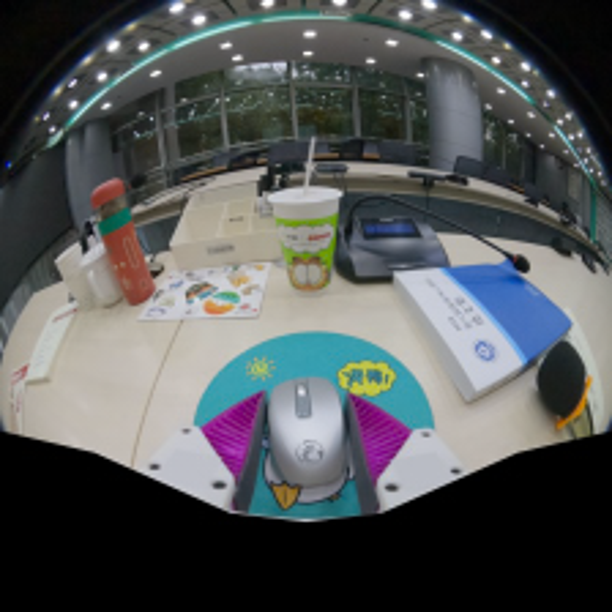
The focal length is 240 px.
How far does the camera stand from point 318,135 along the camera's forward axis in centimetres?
398.2

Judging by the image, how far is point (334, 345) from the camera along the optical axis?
10.13 inches

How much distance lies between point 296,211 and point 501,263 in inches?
15.91

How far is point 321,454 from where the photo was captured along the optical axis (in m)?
0.135

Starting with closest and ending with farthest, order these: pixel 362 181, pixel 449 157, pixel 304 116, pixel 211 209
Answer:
pixel 211 209 < pixel 362 181 < pixel 449 157 < pixel 304 116

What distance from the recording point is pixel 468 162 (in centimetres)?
224.0

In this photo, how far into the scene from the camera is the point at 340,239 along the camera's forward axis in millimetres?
406

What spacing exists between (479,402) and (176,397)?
0.314 m

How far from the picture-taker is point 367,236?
0.377 m

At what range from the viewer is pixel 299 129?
3.861 m

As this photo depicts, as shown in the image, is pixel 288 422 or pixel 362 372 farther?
pixel 362 372

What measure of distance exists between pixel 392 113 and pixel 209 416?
19.268ft

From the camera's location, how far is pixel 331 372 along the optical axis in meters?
0.230

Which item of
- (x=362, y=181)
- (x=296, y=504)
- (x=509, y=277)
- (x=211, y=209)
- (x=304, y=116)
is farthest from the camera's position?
(x=304, y=116)

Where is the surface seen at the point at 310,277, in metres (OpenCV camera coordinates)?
(0.005, -0.036, 0.312)

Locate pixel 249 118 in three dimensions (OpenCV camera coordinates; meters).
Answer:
(-1.115, -3.684, 3.534)

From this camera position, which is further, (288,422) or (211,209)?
(211,209)

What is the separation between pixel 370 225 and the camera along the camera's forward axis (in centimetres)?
38.5

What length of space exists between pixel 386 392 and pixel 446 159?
4.075m

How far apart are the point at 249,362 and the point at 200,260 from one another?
0.259 m

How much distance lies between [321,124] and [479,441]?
530.6 centimetres

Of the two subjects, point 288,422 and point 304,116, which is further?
point 304,116

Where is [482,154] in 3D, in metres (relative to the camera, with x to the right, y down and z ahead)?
(2.818, -2.418, 2.367)
